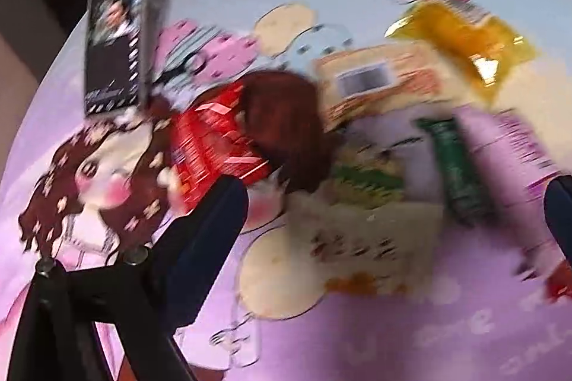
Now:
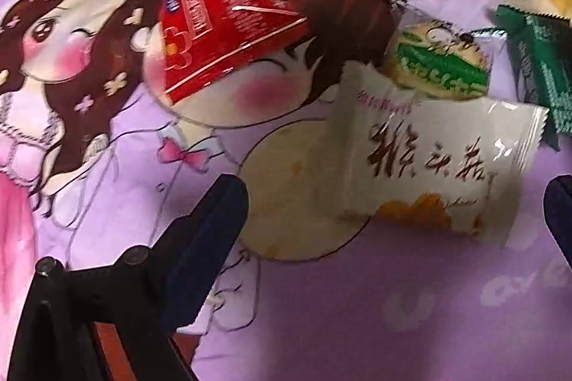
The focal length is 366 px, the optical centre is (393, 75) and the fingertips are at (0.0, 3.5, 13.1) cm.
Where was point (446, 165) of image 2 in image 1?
[367, 252]
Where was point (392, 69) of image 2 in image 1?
[331, 187]
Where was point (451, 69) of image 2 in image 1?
[375, 180]
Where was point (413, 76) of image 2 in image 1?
[349, 189]
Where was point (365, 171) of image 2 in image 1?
[311, 261]
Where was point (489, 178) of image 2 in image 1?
[406, 256]
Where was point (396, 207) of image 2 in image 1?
[337, 282]
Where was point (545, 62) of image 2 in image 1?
[453, 160]
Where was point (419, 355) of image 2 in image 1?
out of view
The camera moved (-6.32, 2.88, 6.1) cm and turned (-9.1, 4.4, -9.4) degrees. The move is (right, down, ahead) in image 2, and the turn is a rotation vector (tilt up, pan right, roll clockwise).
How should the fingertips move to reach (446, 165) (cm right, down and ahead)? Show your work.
Same point in image 1: (367, 252)
Lens distortion: noticeable, but triangulation still works here
Without the rotation = (367, 252) rotated by (9.1, -4.4, 9.4) degrees = (318, 178)
Disparity in x = 318 − 446 = -128 px
Pixels from centre = 318 − 393 = -75 px
Depth = (focal length × move right − pixels from centre × move ahead) ÷ disparity = (366 × (-6.32) − (-75) × 6.1) ÷ (-128) = (-2313.12 − (-457.5)) ÷ (-128) = -1855.62 ÷ (-128) = 14.5 cm
Right of the camera ≈ 2.2 cm
Down from the camera ≈ 3.7 cm
Offset = (right, down, depth) − fingertips = (2.2, 3.7, 14.5) − (0.0, 3.5, 13.1) = (2.2, 0.2, 1.4) cm
Between the fingers? maybe
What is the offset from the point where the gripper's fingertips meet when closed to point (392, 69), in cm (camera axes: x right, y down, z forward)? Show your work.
Same point in image 1: (331, 187)
Lens distortion: small
Without the rotation = (331, 187) rotated by (9.1, -4.4, 9.4) degrees = (292, 114)
Disparity in x = 292 − 392 = -100 px
Pixels from centre = 292 − 393 = -101 px
Depth = (focal length × move right − pixels from centre × move ahead) ÷ disparity = (366 × (-6.32) − (-101) × 6.1) ÷ (-100) = (-2313.12 − (-616.1)) ÷ (-100) = -1697.02 ÷ (-100) = 17.0 cm
Right of the camera = (x − centre x) × depth ÷ focal length = (392 − 393) × 17.0 ÷ 366 = 0.0 cm
Down from the camera = (y − centre y) × depth ÷ focal length = (69 − 75) × 17.0 ÷ 366 = -0.3 cm
Offset = (right, down, depth) − fingertips = (0.0, -0.3, 17.0) − (0.0, 3.5, 13.1) = (0.0, -3.8, 3.9) cm
Between the fingers? no
